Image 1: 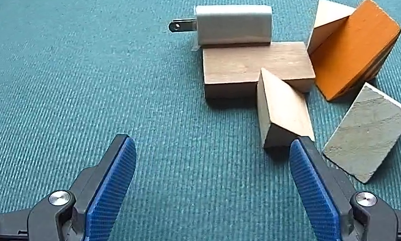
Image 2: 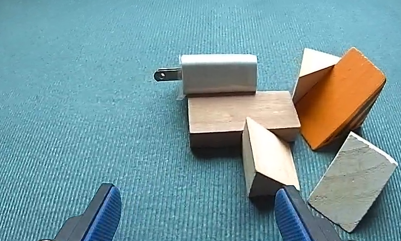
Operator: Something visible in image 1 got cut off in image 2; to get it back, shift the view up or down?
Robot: down
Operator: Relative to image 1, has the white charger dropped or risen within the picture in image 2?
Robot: dropped
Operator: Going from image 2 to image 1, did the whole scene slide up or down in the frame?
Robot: up
